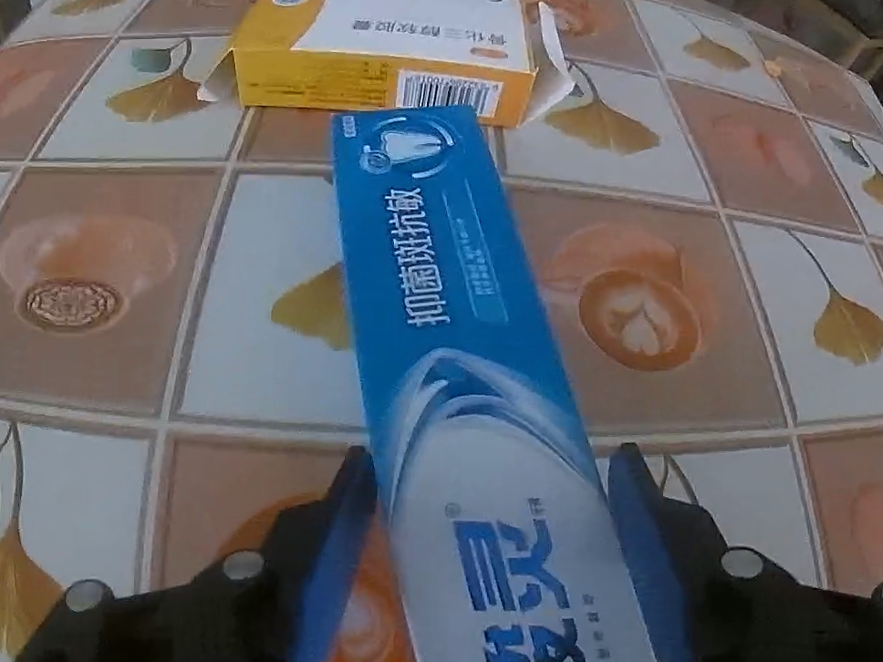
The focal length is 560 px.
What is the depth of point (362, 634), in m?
0.12
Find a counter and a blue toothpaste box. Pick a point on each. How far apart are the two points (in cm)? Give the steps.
Counter: pixel (36, 216), depth ≈ 15.1 cm
Blue toothpaste box: pixel (465, 398), depth ≈ 11.3 cm
Offset across the image ≈ 16.9 cm
Depth offset = 15.1 - 11.3 = 3.8 cm
Total distance = √(offset across the image² + depth offset²) = √(16.9² + 3.8²) = 17.3 cm
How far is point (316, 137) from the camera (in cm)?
19.5
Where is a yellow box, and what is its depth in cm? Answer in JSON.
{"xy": [392, 56], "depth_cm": 18.3}
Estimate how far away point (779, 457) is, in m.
0.16
